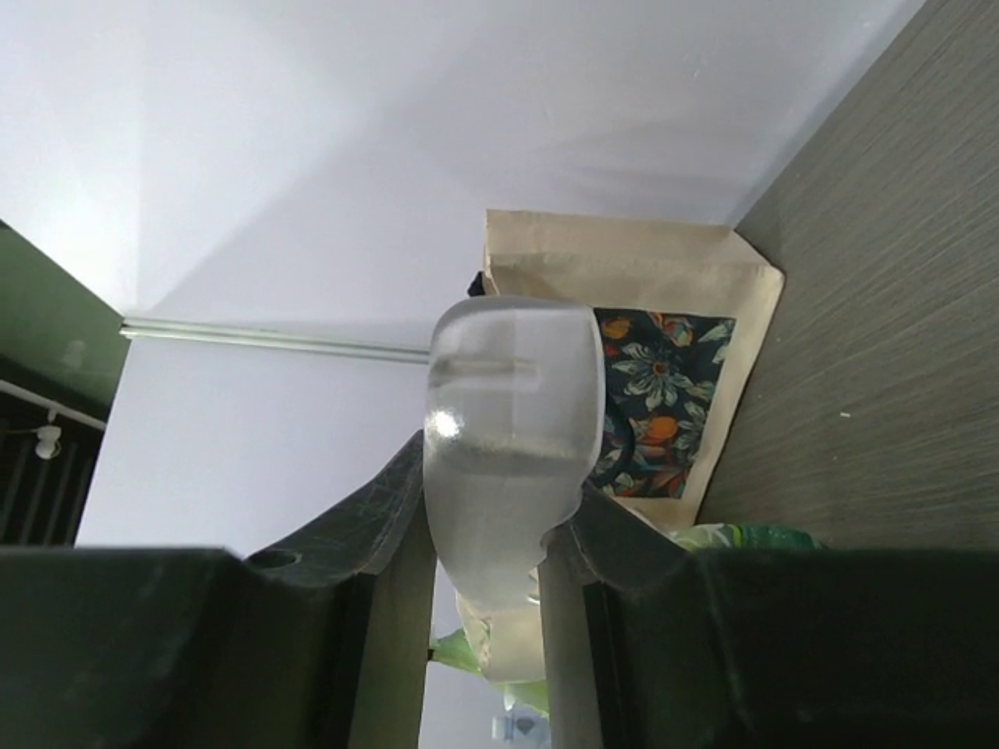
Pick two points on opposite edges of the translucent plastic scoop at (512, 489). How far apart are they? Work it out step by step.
Physical span ≈ 2.5 cm
Opposite edges: (425, 483), (579, 495)
Span in the image = √((579 - 425)² + (495 - 483)²) = 154 px
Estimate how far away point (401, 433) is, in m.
1.169
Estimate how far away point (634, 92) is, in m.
0.531
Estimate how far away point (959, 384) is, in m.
0.330
